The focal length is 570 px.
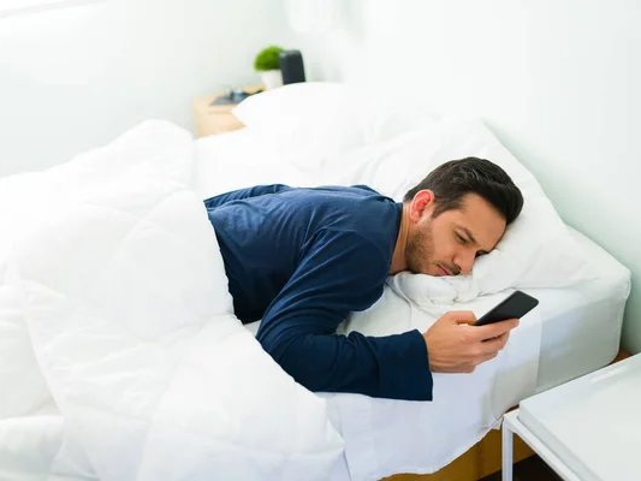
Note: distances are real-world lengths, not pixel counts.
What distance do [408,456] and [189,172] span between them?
38.8 inches

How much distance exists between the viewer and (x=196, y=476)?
845mm

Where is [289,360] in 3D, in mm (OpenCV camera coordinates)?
(-52, 199, 955)

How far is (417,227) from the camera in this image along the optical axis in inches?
46.6

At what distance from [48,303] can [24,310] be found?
1.5 inches

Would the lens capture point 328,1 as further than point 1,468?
Yes

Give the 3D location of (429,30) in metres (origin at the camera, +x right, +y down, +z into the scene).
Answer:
(0.31, -0.60, 1.64)

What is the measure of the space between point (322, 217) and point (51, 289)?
50cm

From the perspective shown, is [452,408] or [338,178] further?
[338,178]

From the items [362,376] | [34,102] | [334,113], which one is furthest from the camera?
[34,102]

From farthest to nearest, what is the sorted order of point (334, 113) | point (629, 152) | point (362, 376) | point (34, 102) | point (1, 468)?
point (34, 102) > point (334, 113) > point (629, 152) > point (362, 376) > point (1, 468)

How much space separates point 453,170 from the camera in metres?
1.21

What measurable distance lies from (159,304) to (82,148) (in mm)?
1865

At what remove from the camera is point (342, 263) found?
1026 mm

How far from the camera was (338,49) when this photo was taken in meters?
2.25

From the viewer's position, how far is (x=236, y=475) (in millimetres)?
862

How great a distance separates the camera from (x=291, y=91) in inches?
79.6

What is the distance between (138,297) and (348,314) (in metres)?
0.39

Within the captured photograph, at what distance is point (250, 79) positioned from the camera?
110 inches

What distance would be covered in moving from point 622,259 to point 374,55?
1.13 meters

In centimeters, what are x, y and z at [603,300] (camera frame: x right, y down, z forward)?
(56, 12, 115)

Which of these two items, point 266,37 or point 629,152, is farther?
point 266,37

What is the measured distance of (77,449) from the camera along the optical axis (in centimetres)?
85
